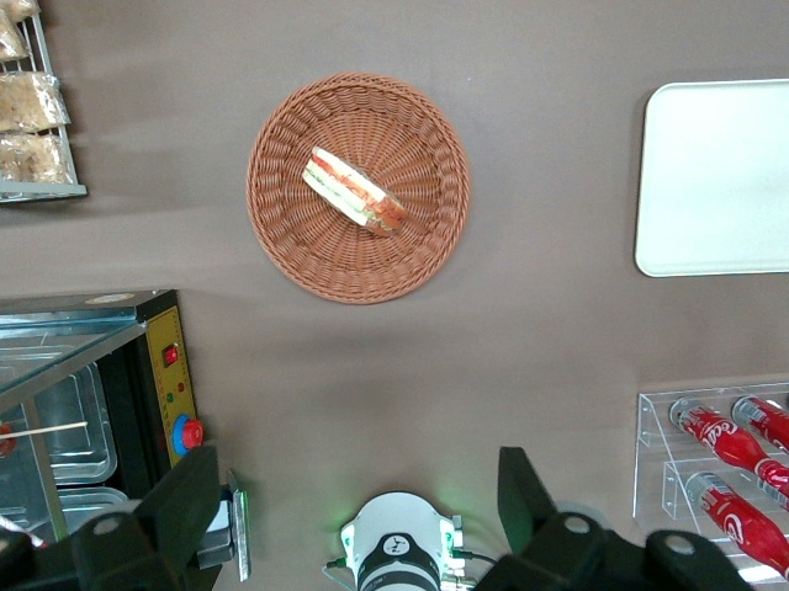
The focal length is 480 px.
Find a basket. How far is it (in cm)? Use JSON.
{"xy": [296, 254], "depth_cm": 66.9}
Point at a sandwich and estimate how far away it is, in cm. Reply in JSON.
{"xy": [355, 192], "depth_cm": 56.9}
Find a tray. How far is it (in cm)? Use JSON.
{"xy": [721, 179], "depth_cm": 67.5}
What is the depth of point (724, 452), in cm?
62.9
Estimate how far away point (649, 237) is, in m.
0.693
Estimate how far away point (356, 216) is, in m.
0.562
